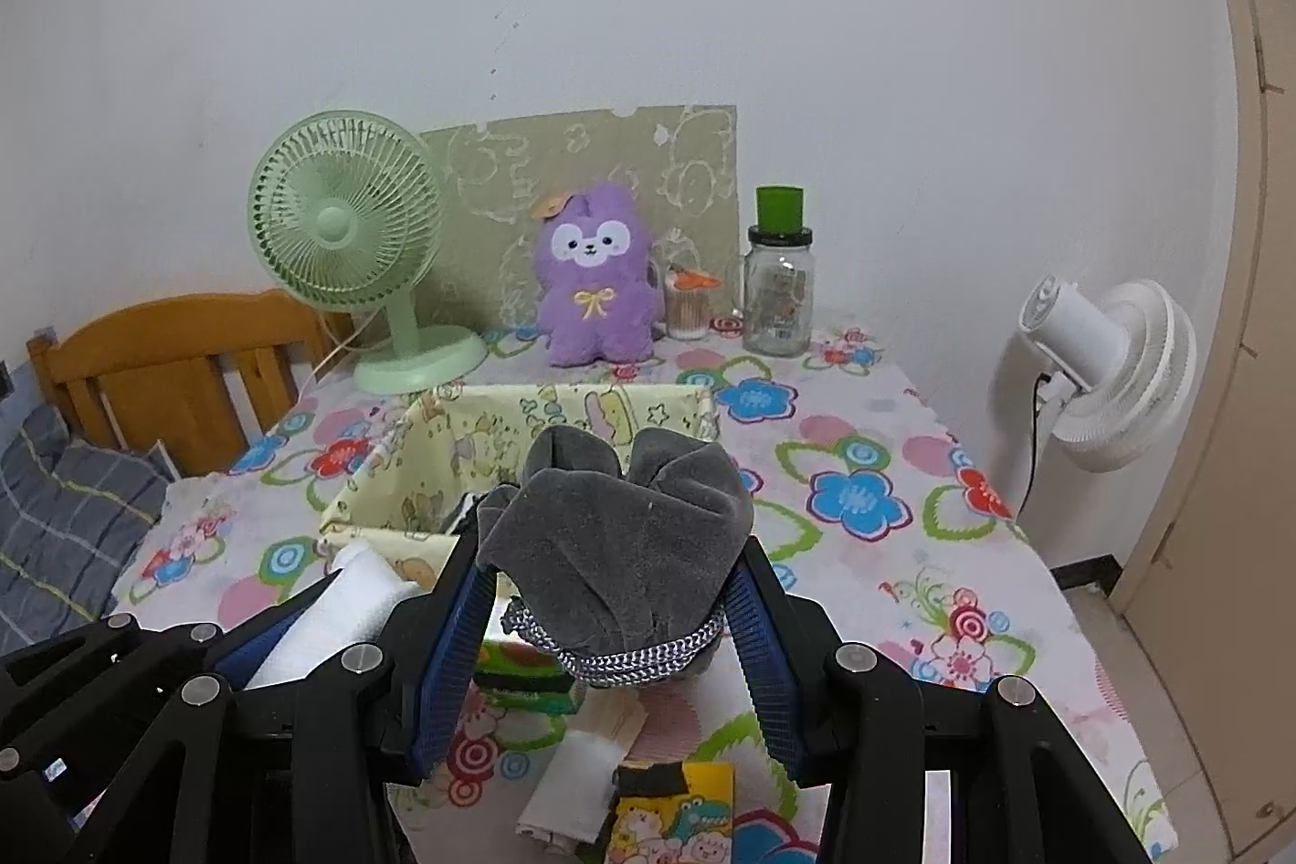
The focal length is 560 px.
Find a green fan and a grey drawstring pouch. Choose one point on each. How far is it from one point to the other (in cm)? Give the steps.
Green fan: at (345, 203), depth ≈ 46.8 cm
Grey drawstring pouch: at (619, 565), depth ≈ 9.8 cm
Offset in the image plane ≈ 33.4 cm
Depth offset = 46.8 − 9.8 = 37.0 cm
Distance = √(offset in the image plane² + depth offset²) = √(33.4² + 37.0²) = 49.8 cm
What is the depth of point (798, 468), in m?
0.42
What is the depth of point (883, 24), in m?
0.53
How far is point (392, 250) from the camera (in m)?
0.51
